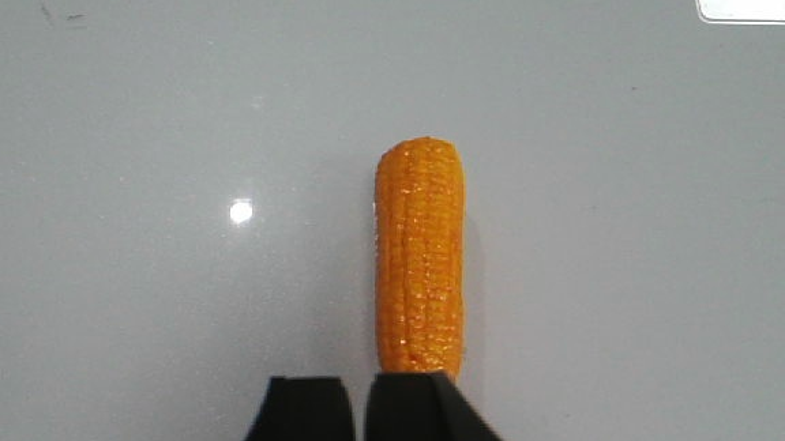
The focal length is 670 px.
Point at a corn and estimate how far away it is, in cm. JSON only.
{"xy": [420, 177], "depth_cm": 31.4}
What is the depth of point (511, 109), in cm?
38.6
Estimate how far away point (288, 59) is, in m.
0.415
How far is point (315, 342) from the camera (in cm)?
32.8
